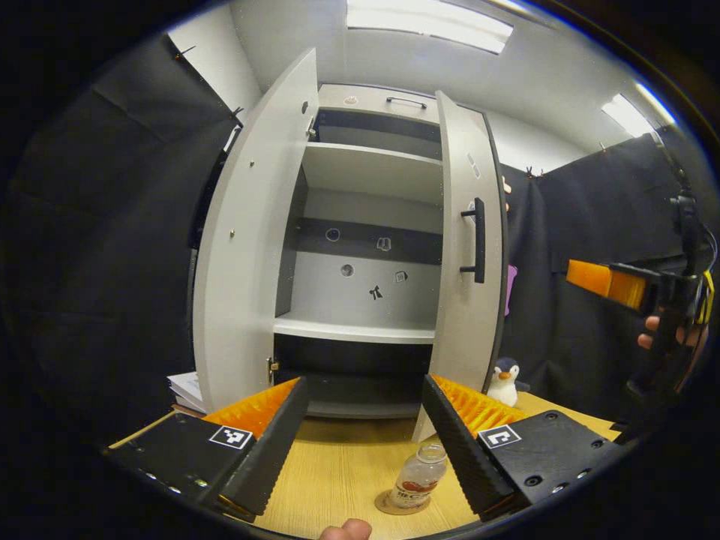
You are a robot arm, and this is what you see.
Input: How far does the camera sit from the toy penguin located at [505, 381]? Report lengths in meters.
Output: 0.532 meters
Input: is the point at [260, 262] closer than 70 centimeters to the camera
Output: Yes
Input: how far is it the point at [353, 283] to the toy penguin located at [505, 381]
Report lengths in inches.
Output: 22.4 inches
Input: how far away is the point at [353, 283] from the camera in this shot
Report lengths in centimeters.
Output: 70.4 centimeters
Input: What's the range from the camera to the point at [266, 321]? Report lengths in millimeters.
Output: 379 millimeters
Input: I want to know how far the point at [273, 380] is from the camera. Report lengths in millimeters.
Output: 397 millimeters
